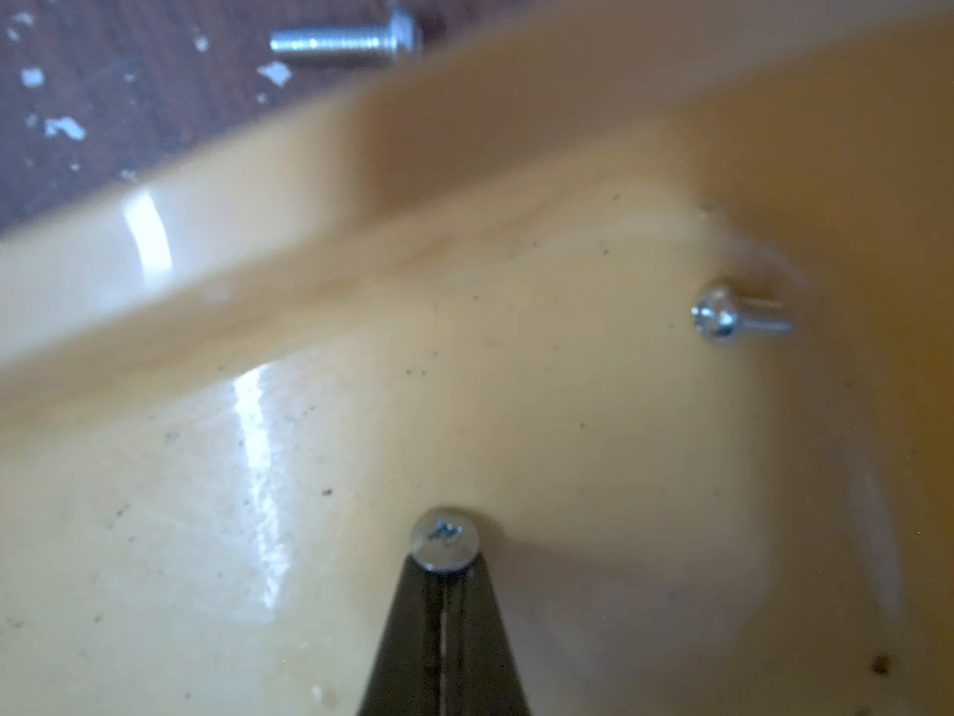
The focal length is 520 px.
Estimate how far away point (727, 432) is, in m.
0.090
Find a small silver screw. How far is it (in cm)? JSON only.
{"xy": [726, 314], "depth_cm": 8.4}
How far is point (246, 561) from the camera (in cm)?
9.7
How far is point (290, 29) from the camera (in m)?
0.084
